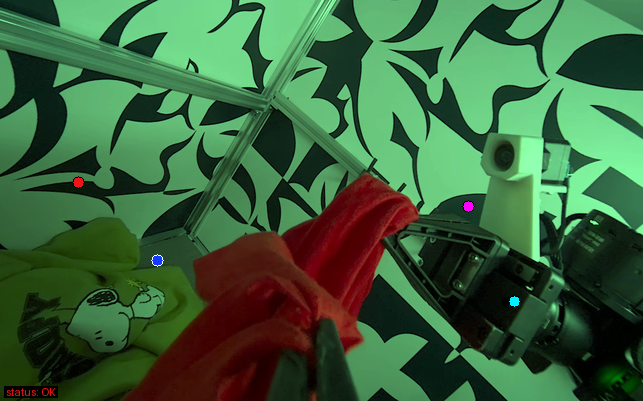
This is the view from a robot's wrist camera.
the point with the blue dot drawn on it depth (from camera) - 71.7 cm
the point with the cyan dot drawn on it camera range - 19.1 cm
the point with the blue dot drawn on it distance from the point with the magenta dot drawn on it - 72.1 cm
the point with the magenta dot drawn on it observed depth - 63.9 cm
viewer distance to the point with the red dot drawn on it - 51.3 cm
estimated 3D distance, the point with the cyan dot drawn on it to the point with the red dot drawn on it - 64.7 cm
